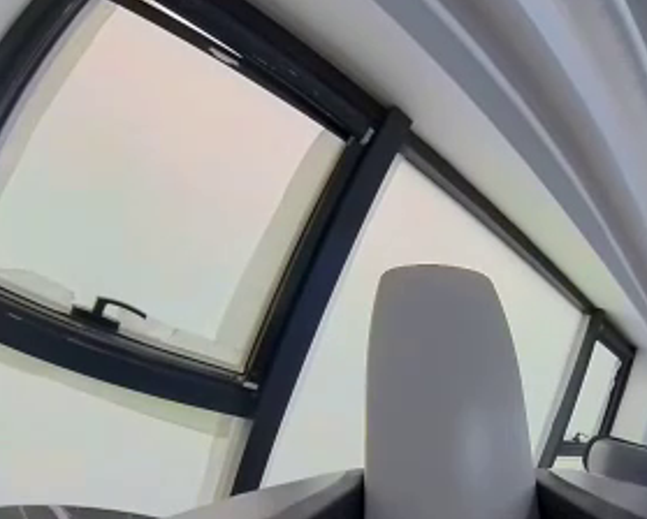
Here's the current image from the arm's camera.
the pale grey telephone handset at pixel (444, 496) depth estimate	8cm.
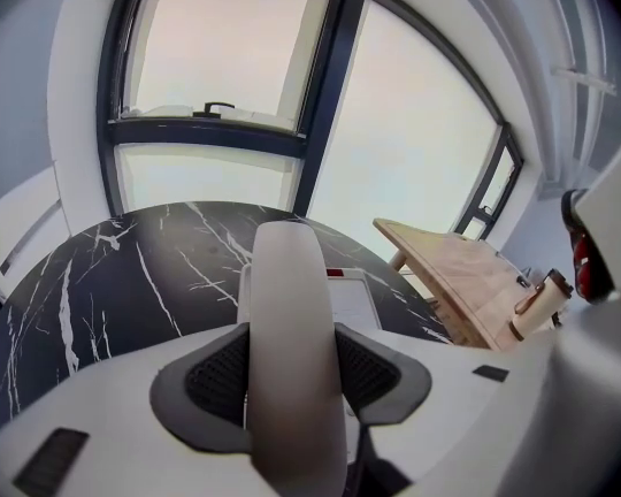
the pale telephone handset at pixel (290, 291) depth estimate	10cm.
